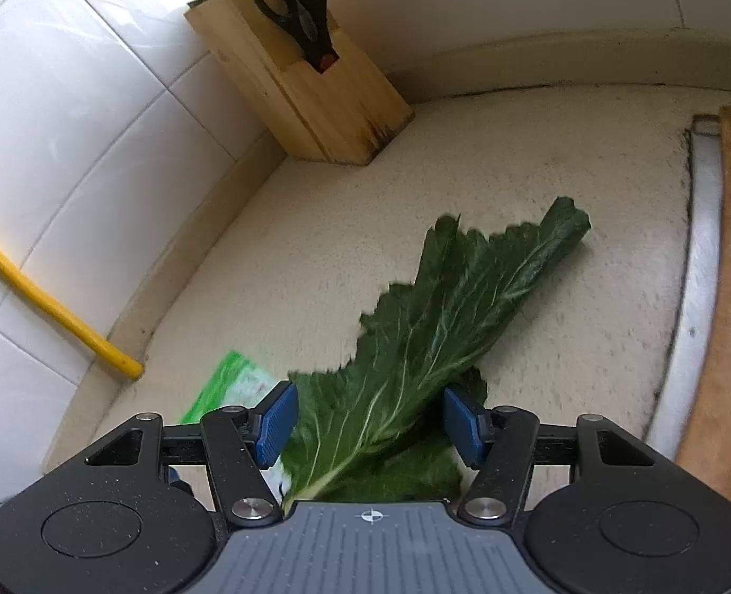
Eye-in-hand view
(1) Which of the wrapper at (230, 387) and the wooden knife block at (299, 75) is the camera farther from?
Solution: The wooden knife block
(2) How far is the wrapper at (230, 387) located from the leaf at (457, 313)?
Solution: About 16.1cm
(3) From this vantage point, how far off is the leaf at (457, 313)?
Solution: About 14.0cm
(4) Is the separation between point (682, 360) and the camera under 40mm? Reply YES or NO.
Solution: NO
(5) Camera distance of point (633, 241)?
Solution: About 15.2cm
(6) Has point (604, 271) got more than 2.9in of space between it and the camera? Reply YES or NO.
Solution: YES
